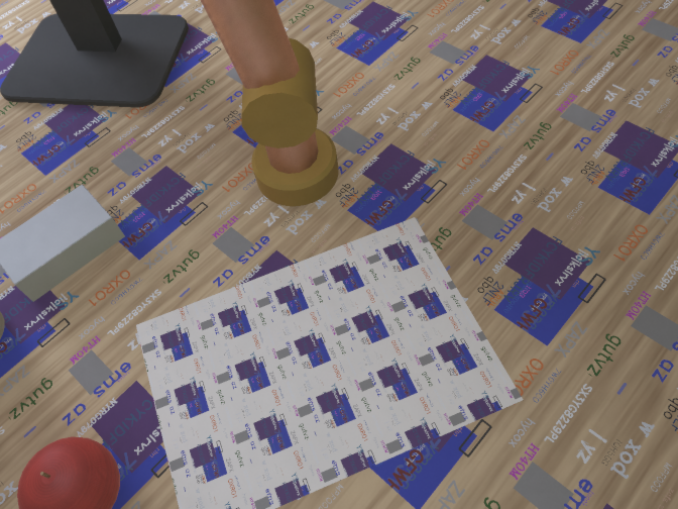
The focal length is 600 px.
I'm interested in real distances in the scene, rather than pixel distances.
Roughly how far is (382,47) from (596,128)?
0.277 m

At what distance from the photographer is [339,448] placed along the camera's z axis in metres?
0.503

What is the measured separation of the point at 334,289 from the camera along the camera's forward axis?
0.585 metres

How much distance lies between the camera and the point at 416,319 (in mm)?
560

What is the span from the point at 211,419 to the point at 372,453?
0.144 meters

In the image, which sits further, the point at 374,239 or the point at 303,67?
the point at 374,239

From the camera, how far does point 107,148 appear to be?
0.713 metres

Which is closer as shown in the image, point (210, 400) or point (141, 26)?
point (210, 400)

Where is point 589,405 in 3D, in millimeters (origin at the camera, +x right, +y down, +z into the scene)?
(209, 126, 505)

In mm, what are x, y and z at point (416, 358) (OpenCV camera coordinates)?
(69, 93, 540)

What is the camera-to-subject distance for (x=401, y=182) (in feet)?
2.125

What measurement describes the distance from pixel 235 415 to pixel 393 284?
0.624 feet

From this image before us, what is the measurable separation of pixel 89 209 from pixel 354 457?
1.197ft

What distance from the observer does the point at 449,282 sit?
0.578 m

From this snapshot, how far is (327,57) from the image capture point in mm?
765

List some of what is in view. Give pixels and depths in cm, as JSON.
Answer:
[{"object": "box", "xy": [57, 242], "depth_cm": 59.9}, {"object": "monitor", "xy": [96, 58], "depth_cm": 78.9}]

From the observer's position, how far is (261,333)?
0.566 meters
